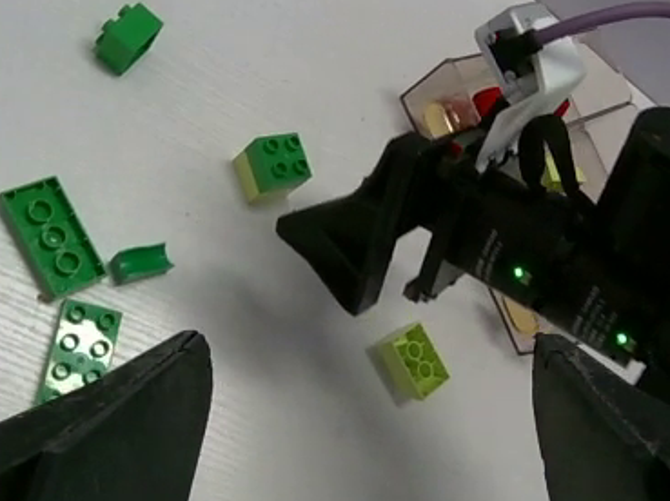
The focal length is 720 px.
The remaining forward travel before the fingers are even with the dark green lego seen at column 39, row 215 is 19.0 cm.
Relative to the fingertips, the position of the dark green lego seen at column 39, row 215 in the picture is higher.
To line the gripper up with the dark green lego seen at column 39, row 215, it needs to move 19.4 cm to the left.
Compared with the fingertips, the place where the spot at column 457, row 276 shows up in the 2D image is higher.
